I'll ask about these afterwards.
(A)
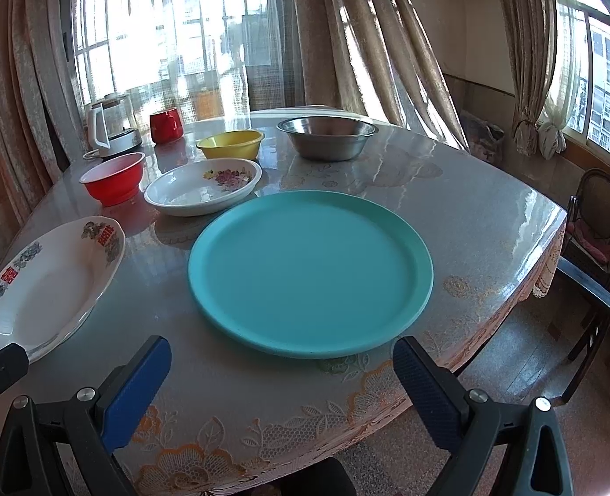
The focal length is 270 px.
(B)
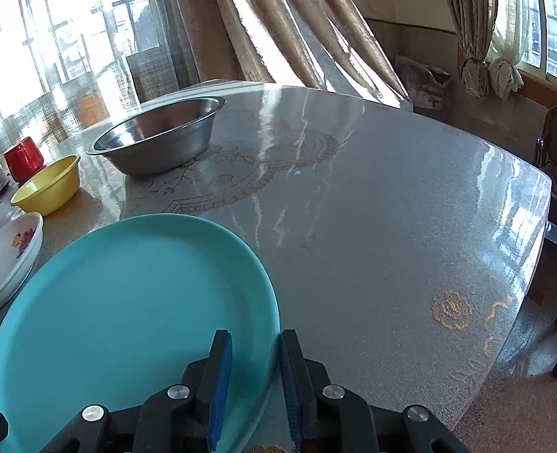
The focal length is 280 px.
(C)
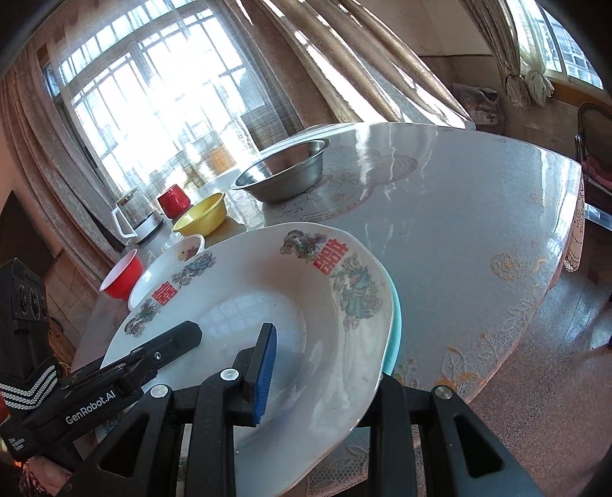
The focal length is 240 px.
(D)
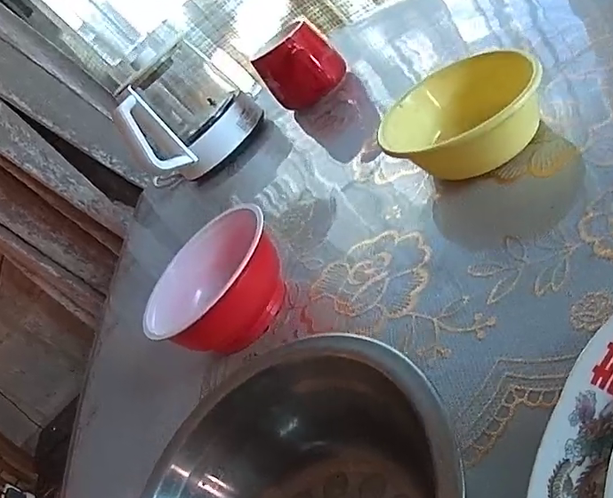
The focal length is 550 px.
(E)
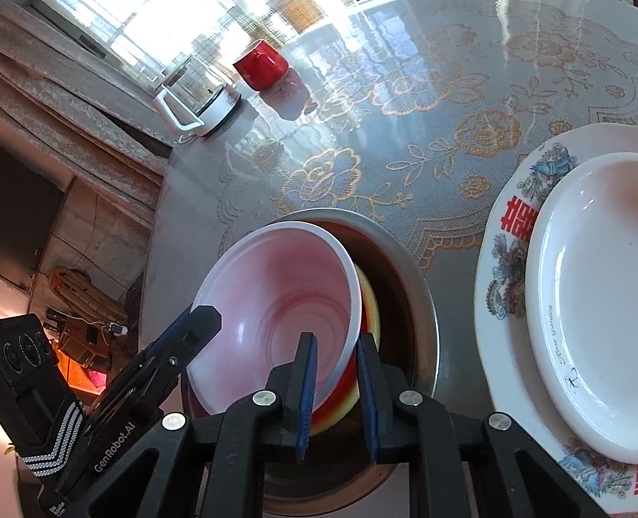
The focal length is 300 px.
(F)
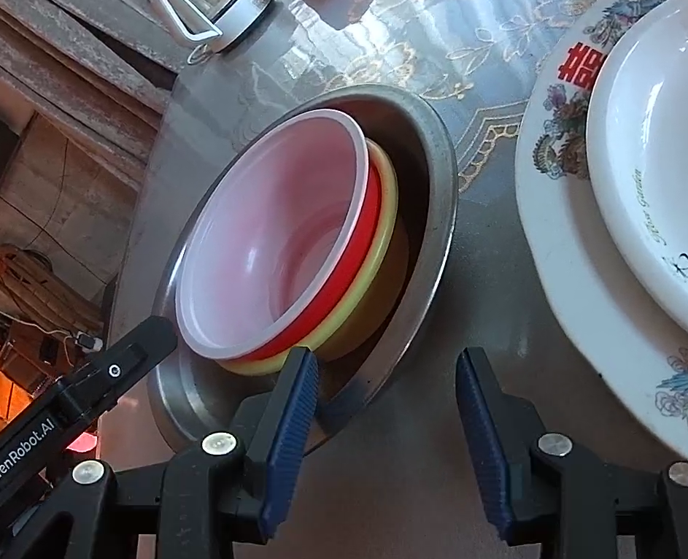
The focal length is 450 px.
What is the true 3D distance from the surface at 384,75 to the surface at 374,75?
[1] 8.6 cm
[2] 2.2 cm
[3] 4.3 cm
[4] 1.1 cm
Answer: 4
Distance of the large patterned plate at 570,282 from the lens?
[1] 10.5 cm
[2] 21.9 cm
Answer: 1
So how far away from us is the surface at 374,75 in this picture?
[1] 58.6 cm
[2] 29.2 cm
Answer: 2
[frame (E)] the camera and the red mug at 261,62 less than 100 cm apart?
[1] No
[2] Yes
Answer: 2
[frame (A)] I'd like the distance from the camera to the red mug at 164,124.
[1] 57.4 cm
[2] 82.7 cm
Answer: 1
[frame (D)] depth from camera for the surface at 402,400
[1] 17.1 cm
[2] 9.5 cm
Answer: 1
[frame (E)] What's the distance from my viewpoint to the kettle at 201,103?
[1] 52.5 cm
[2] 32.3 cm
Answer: 1
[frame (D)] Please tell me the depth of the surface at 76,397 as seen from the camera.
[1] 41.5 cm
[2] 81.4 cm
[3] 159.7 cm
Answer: 3
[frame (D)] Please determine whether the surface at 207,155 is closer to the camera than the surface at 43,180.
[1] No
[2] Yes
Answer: 2
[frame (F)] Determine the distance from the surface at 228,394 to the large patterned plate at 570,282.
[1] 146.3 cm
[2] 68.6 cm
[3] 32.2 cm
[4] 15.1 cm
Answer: 4
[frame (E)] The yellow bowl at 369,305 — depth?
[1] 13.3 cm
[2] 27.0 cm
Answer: 1
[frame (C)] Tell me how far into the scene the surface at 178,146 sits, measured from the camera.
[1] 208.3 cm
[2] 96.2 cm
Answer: 2
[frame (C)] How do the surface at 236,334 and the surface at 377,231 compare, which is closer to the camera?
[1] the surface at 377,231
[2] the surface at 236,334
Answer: 2
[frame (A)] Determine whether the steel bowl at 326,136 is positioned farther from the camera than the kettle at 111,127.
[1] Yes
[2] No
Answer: 2
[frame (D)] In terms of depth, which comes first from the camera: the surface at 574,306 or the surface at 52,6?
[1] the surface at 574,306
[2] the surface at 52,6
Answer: 1
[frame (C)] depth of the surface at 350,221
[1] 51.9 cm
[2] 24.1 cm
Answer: 2
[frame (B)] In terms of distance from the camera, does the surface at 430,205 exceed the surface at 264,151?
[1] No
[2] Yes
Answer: 1
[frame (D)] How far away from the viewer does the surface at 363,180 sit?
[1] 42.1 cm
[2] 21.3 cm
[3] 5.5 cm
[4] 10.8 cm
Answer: 1
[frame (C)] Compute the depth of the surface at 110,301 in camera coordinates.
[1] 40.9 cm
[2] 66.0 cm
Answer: 1
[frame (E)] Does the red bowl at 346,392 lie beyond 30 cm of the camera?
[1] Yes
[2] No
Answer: 2
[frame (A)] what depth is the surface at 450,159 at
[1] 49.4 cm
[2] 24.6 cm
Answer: 1
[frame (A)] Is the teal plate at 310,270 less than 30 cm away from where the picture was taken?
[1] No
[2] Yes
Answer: 2
